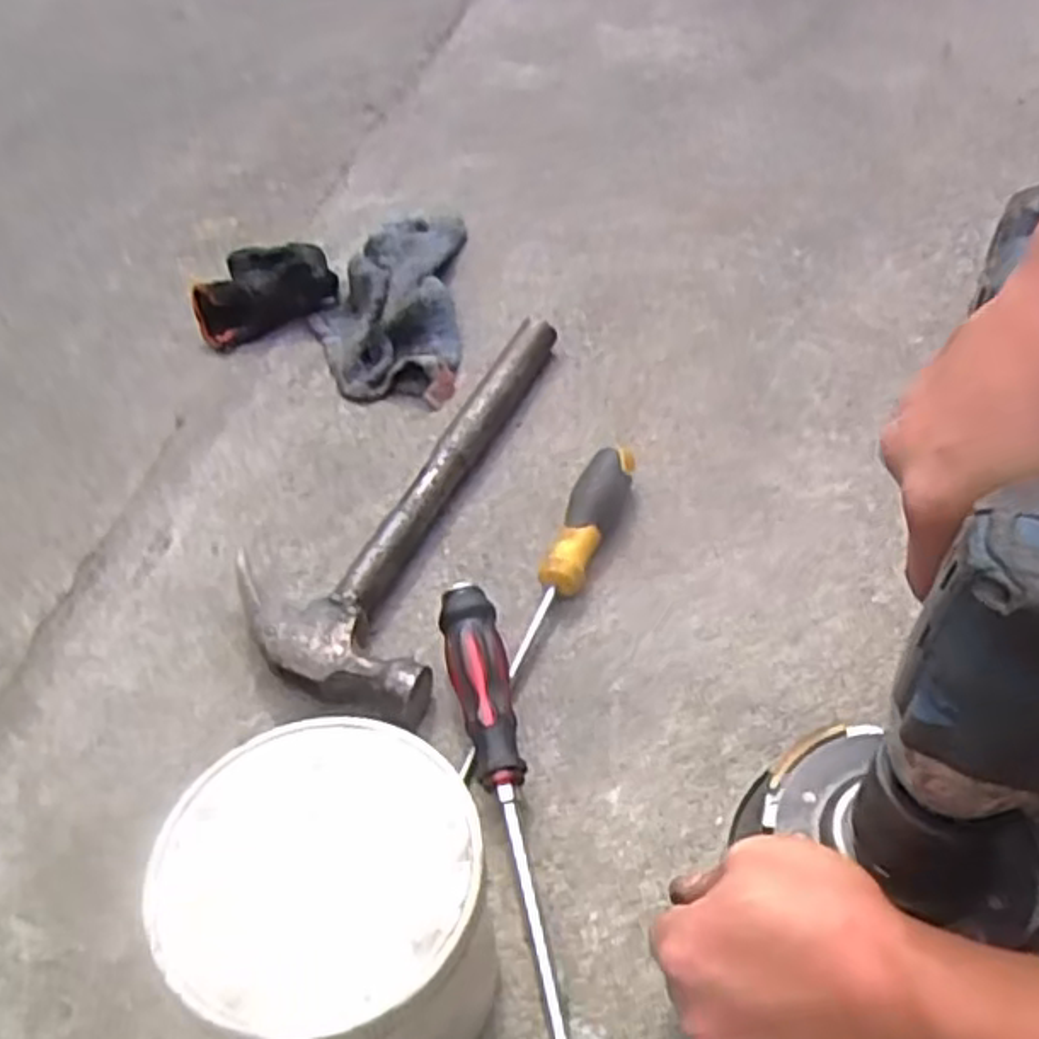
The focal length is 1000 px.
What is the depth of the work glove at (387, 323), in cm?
76.7
